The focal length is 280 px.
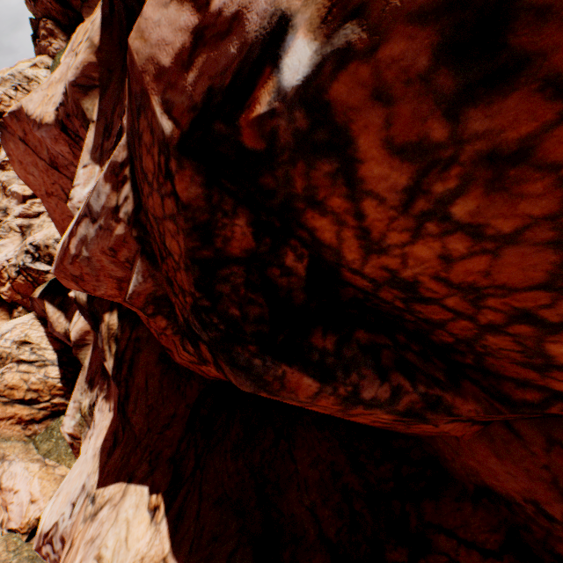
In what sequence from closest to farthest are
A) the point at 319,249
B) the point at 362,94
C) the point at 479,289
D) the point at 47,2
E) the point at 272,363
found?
the point at 362,94
the point at 479,289
the point at 319,249
the point at 272,363
the point at 47,2

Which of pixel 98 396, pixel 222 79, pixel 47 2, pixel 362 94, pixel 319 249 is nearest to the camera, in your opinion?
pixel 362 94

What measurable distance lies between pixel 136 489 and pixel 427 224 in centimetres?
1176

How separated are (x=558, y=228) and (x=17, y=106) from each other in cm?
2872

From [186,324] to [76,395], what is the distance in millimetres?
19758

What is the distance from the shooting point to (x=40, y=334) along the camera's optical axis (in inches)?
1088

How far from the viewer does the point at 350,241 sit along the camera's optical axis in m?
3.39

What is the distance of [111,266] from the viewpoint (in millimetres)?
7297

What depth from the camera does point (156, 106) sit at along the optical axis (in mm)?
3373

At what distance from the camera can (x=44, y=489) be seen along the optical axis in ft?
71.2

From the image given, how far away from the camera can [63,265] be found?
7816 mm

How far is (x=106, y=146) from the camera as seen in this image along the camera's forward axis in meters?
12.8

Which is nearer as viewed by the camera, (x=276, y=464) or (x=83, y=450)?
(x=276, y=464)

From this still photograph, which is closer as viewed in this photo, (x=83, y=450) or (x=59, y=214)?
(x=83, y=450)

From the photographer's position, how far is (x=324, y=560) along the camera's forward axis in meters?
6.38

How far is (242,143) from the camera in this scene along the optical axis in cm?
282

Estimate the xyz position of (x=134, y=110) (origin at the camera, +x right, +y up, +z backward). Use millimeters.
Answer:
(-2218, 2576, -4238)

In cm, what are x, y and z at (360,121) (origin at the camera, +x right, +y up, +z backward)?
(63, 128, -225)

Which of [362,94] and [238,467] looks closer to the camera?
[362,94]

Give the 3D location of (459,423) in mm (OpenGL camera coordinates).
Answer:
(3134, -2500, -4953)

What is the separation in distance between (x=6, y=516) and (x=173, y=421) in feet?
80.5

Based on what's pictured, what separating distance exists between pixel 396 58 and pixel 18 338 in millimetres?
36199

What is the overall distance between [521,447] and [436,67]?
5.99m
